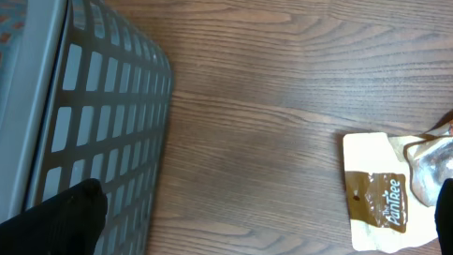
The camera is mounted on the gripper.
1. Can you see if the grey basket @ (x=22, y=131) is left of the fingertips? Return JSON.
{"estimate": true}
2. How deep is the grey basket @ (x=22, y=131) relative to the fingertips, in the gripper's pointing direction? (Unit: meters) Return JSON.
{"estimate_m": 0.04}
